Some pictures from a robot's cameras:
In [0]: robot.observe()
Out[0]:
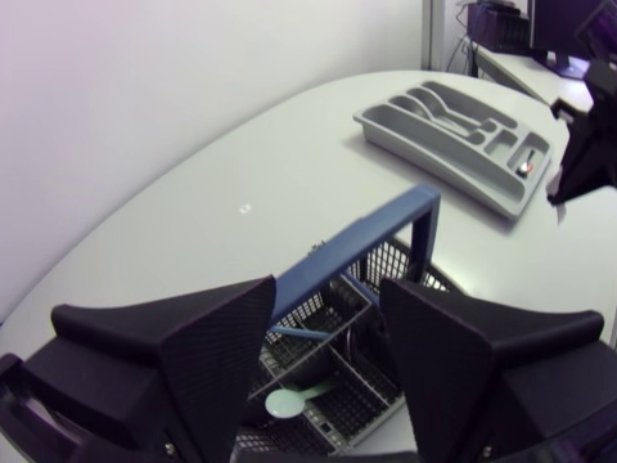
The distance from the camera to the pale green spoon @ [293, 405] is 18 centimetres.
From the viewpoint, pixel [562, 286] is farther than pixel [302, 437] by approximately 4 centimetres.
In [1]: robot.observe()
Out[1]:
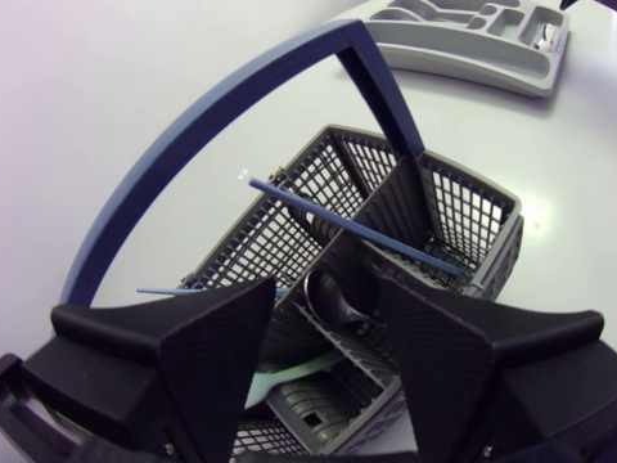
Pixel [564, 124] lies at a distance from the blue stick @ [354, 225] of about 30 centimetres.
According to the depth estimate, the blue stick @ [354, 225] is 15 centimetres from the camera.
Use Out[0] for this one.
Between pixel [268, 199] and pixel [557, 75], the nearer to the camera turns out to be pixel [268, 199].
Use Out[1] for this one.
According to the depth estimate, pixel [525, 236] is 20 centimetres from the camera.
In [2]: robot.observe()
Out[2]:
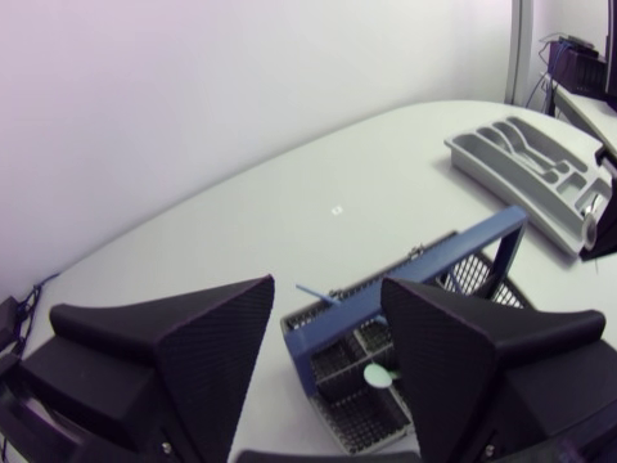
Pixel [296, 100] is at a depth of 66 centimetres.
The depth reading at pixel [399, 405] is 20 centimetres.
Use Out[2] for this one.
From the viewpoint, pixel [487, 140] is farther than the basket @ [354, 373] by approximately 27 centimetres.
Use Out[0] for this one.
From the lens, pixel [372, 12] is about 78 centimetres away.
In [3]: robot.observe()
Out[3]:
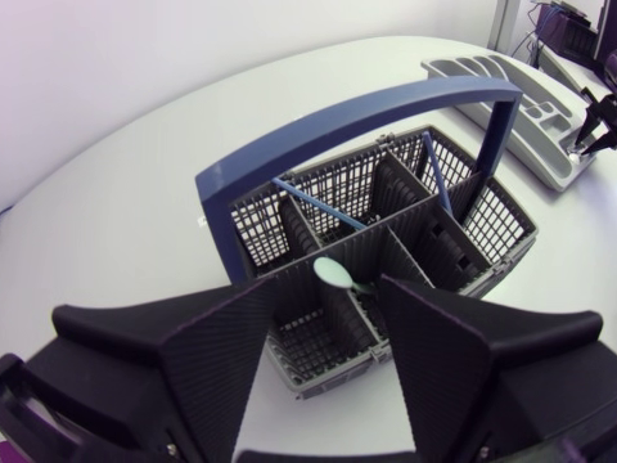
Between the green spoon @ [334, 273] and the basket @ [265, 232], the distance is 11 centimetres.
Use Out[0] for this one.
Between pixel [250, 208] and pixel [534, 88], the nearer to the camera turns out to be pixel [250, 208].
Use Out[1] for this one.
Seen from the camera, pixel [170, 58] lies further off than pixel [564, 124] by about 29 centimetres.
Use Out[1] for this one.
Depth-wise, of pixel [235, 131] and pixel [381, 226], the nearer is pixel [381, 226].
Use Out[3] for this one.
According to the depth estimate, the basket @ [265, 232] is 27 centimetres from the camera.
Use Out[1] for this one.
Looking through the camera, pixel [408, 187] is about 18 centimetres away.
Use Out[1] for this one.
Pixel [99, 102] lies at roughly 44 centimetres from the camera.
